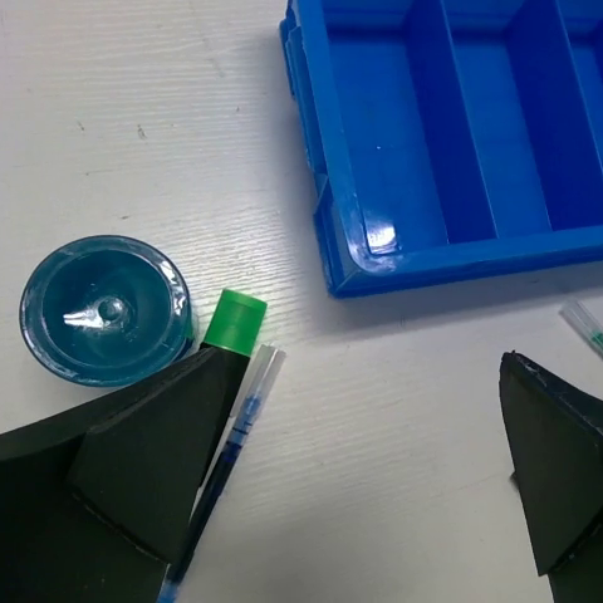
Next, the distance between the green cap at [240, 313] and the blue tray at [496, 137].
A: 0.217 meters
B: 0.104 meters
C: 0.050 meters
A
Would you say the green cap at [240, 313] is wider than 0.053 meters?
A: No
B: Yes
A
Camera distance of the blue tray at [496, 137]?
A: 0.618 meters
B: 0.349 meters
B
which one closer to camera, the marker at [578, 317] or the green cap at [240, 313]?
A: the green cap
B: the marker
A
